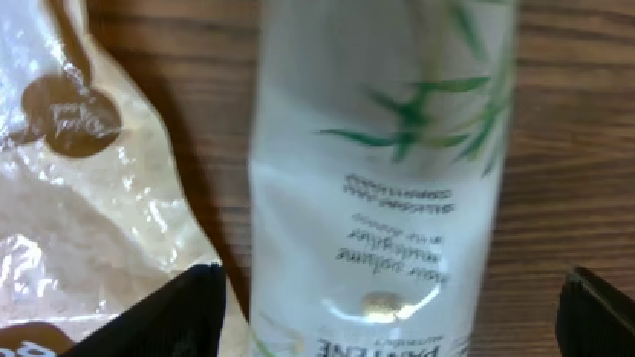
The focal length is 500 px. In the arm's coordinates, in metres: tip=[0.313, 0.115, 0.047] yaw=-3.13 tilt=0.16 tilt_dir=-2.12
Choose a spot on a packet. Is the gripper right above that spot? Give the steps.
Packet: at (51, 227)
Going straight down, the gripper lands at: (379, 227)
Gap right in the picture ≈ -0.097 m
Gap up in the picture ≈ -0.016 m
Picture right, in the arm's axes = (cos(yaw), sin(yaw)) = (cos(-3.13), sin(-3.13)) = (-1.000, -0.012)
Picture up, in the arm's axes = (-sin(yaw), cos(yaw)) = (0.012, -1.000)
Move = gap right × picture right + gap up × picture up = -0.097 × (-1.000, -0.012) + (-0.016) × (0.012, -1.000) = (0.097, 0.017) m
Goal = tip + move = (0.313, 0.115) + (0.097, 0.017) = (0.410, 0.132) m
Length of the move = √(0.097² + 0.017²) = 0.098 m
Lined up (within 0.02 m)? 0.098 ≥ 0.02, so no
